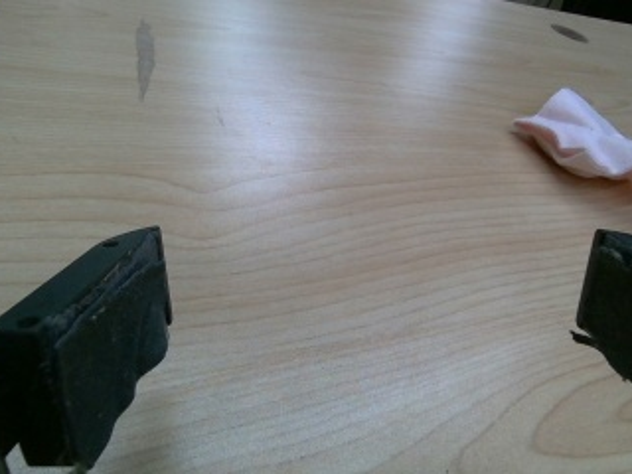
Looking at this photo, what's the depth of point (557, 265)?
18.7 centimeters

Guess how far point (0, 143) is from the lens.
16.2 centimeters

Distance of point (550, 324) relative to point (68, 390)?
16.1 centimeters

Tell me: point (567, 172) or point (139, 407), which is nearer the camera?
point (139, 407)

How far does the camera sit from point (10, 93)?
18.3 centimeters

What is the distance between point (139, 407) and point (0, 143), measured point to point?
11.9 centimeters

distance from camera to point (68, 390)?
5.9 centimeters

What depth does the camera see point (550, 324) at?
16.1 centimeters

